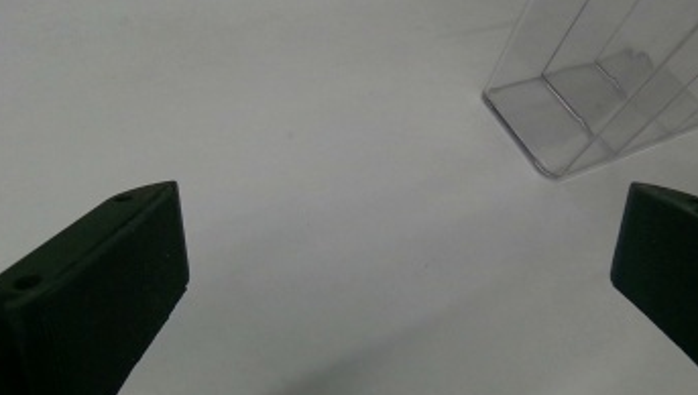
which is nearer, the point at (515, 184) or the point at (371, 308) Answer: The point at (371, 308) is in front.
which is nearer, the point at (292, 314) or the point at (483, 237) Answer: The point at (292, 314) is in front.
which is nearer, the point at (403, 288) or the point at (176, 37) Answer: The point at (403, 288) is in front.
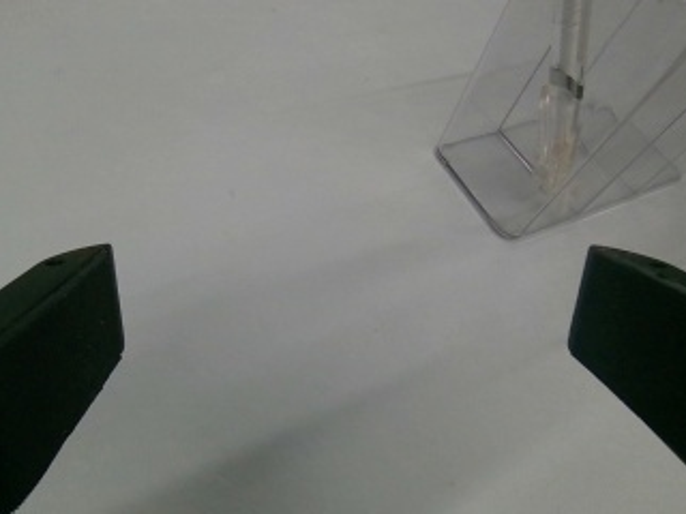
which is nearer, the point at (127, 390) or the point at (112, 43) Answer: The point at (127, 390) is in front.
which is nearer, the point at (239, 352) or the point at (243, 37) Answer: The point at (239, 352) is in front.
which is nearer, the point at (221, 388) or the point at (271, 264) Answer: The point at (221, 388) is in front.
